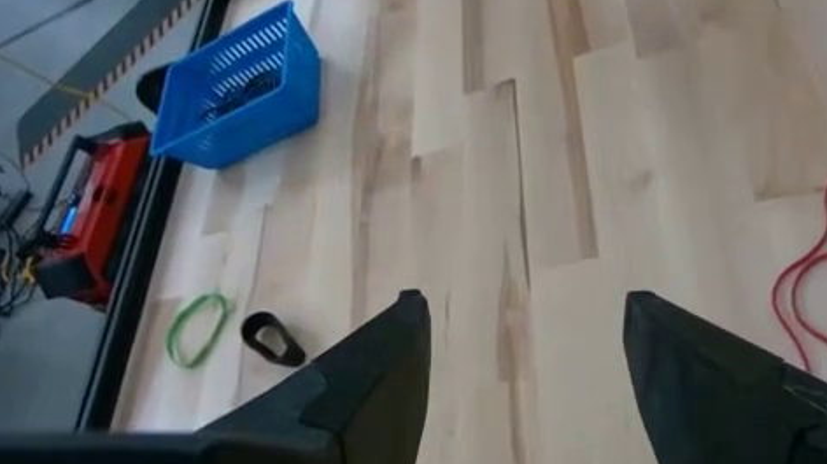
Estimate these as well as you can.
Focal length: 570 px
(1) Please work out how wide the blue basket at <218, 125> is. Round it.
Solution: Just about 0.16 meters.
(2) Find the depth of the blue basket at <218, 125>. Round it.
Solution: About 0.47 meters from the camera.
